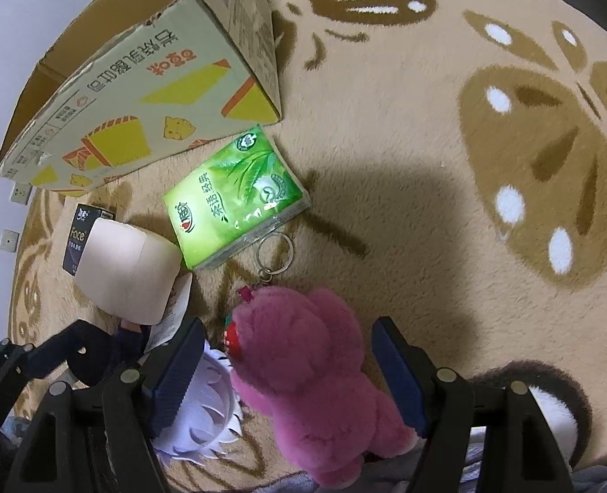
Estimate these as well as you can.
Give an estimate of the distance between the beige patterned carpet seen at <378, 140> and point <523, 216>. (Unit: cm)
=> 10.0cm
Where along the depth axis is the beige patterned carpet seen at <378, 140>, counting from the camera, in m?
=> 0.150m
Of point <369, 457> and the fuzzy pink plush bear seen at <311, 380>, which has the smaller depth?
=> The fuzzy pink plush bear seen at <311, 380>
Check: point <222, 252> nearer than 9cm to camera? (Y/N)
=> N
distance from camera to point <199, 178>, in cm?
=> 14.4cm
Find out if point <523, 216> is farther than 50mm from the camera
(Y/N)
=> Y
